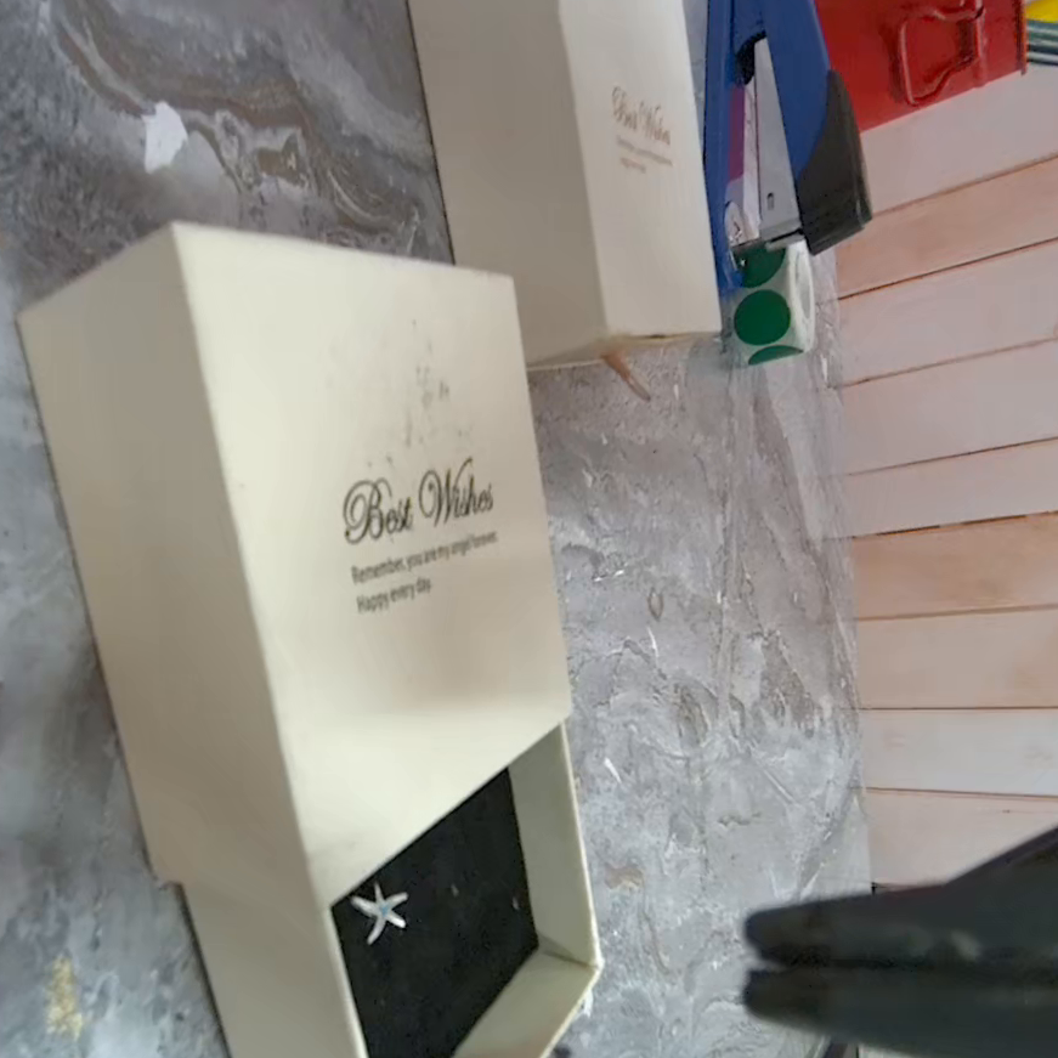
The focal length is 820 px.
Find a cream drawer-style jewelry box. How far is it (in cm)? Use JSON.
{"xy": [313, 502], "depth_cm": 10.4}
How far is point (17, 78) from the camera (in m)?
0.113
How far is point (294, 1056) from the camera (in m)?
0.119
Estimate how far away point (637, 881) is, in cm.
26.7
